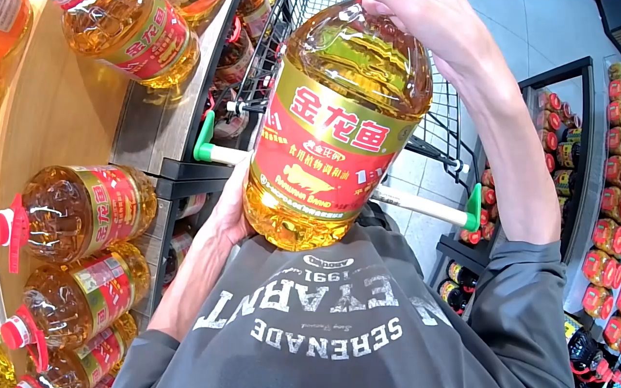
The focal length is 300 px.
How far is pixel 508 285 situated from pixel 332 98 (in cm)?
24.3

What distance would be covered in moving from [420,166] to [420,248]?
405 millimetres

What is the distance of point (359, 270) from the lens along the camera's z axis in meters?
0.31

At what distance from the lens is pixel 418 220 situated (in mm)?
1457

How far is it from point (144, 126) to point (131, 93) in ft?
0.31

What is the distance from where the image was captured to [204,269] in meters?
0.38

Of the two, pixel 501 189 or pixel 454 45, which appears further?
pixel 501 189

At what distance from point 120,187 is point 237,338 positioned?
35.9 centimetres

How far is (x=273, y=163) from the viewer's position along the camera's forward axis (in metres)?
0.31

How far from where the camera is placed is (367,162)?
0.28 m

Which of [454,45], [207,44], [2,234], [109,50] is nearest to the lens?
[454,45]

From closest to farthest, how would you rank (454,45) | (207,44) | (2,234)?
(454,45) < (2,234) < (207,44)

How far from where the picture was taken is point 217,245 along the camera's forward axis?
38.8cm

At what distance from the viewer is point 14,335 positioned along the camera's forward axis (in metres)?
0.21

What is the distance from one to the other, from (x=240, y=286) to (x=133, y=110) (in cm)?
47.9

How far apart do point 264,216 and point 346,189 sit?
0.406ft

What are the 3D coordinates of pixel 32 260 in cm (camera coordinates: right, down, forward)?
(-48.2, 9.9, 34.2)

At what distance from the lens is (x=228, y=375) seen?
17.3 cm

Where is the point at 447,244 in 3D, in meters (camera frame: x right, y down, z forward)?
(0.694, 0.226, 1.367)

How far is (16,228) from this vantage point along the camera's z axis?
8.03 inches

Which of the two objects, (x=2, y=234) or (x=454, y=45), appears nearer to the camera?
(x=454, y=45)

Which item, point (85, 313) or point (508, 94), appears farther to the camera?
point (85, 313)

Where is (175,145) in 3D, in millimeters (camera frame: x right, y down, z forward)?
(-265, -105, 552)
